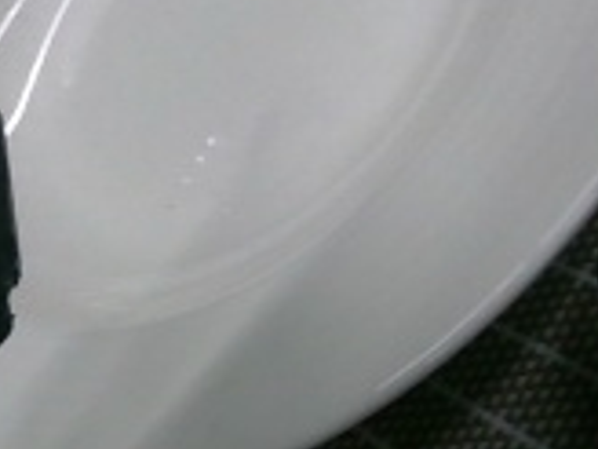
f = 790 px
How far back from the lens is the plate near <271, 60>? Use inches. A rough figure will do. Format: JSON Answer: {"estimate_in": 6}
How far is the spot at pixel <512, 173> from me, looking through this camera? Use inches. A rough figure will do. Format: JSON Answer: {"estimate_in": 4}
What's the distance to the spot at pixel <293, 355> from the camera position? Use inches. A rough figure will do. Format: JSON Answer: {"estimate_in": 4}
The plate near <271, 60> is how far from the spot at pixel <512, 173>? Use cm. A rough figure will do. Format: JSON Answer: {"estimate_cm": 8}
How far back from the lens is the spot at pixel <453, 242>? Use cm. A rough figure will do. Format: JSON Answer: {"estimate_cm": 10}
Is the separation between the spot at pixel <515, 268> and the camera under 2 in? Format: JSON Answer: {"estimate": false}
